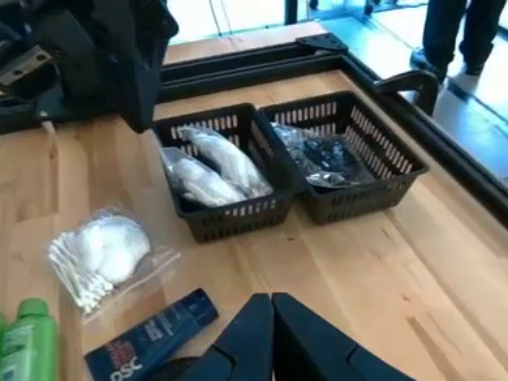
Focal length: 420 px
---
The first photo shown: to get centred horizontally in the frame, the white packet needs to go right.
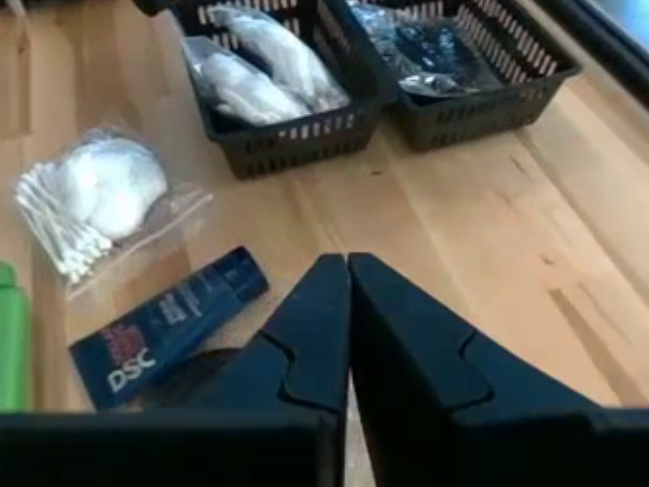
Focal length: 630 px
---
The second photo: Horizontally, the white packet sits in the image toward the left.
